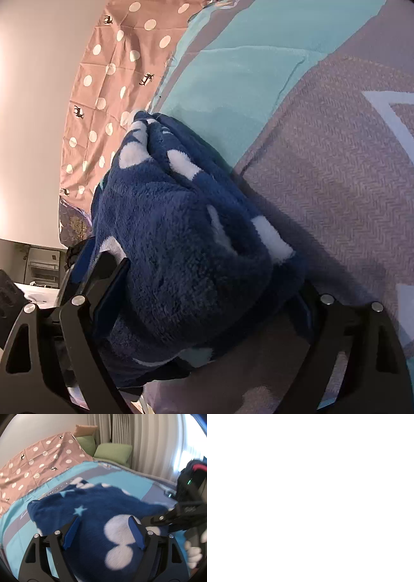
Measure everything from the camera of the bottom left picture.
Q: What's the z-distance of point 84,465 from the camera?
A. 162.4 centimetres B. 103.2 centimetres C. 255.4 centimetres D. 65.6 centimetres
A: D
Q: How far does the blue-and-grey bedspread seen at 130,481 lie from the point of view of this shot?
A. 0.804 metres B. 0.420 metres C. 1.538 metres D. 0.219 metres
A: B
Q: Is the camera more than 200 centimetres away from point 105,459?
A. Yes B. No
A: B
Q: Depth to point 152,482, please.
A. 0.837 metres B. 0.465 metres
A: B
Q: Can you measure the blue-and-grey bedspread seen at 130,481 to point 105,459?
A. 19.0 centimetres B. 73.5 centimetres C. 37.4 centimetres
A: B
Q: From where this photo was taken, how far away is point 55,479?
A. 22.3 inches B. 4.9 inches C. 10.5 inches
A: A
